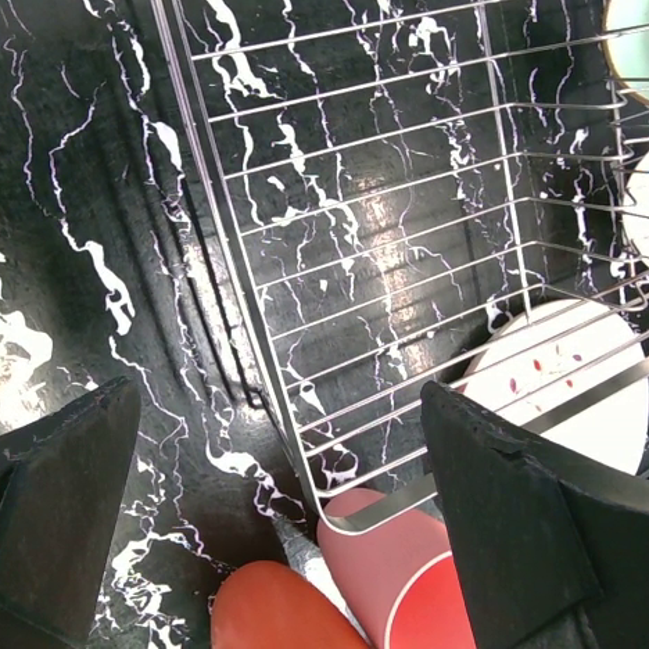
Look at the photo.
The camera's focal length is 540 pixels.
If an object sitting exactly at the photo's centre swapped places with the white plate at <609, 433>, which way would that object move, left or right? Return JSON.
=> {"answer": "right"}
With col = 1 - int(2 * x / width), which index would the white plate at <609, 433> get, column 0 or column 1? Return JSON.
=> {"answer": "column 0"}
